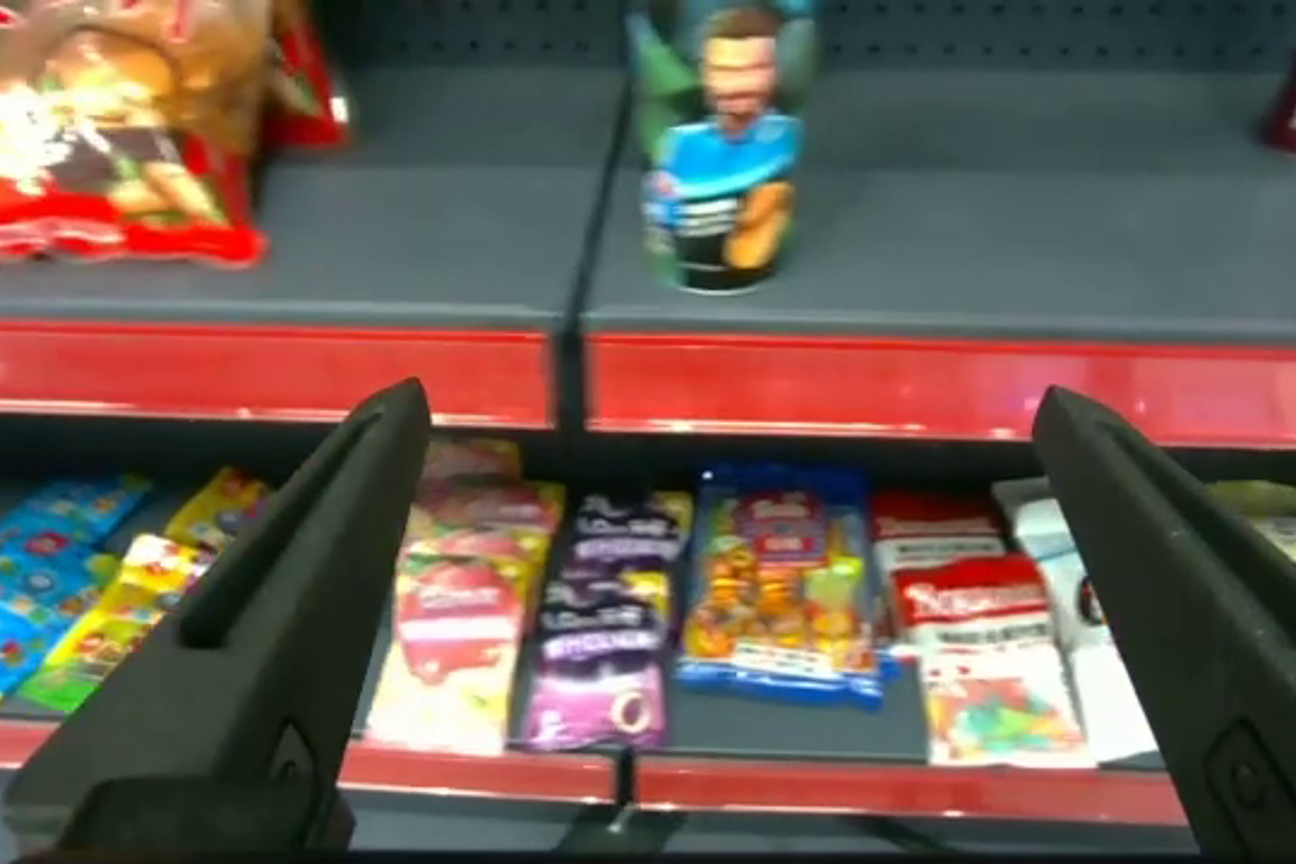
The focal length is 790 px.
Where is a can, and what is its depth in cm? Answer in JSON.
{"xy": [723, 51], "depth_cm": 26.6}
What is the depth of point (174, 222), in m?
0.36
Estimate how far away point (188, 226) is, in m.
0.36
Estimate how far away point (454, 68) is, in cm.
53.5
